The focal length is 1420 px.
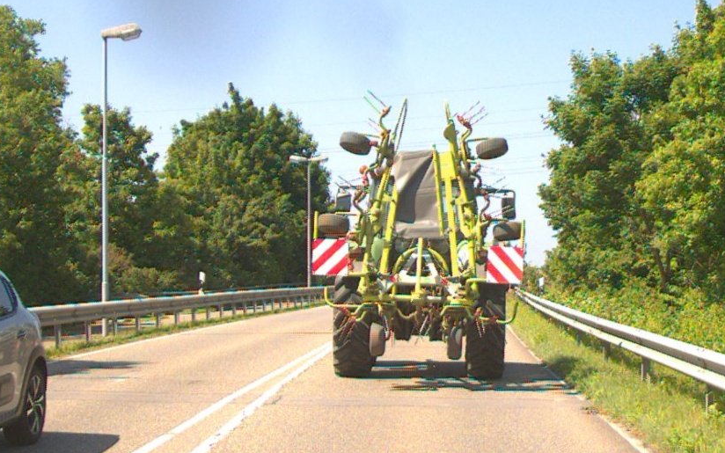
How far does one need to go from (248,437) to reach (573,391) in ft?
18.6

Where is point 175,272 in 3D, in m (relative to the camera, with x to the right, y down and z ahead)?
(-8.30, 1.95, 63.88)

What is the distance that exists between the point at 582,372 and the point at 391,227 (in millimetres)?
3285

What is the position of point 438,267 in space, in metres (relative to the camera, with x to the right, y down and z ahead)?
(0.92, 0.48, 17.18)

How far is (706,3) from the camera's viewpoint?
33.9 m

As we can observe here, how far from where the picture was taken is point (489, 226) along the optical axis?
1705cm

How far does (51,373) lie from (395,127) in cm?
639

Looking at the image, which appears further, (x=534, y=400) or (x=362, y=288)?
(x=362, y=288)

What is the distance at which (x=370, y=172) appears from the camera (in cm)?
1744

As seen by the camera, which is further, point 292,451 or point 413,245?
point 413,245

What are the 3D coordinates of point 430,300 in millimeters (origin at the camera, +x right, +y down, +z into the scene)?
(811, 839, 16934)

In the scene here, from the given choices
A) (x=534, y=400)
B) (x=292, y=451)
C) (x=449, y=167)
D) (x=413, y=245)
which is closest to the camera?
(x=292, y=451)

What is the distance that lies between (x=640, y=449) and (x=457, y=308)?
225 inches

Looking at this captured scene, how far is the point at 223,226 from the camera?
235ft

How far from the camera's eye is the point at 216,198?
76.8 meters

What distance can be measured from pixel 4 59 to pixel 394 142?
6285 centimetres

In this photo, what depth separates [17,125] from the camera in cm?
4017

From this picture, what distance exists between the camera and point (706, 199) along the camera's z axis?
96.9 feet

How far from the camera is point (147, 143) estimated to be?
6509 centimetres

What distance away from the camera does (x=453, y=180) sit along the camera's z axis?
18.8 metres

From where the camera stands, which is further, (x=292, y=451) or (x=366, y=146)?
(x=366, y=146)

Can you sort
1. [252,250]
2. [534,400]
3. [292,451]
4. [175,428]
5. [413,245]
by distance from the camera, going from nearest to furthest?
[292,451]
[175,428]
[534,400]
[413,245]
[252,250]

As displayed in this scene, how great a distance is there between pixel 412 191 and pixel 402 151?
471 millimetres
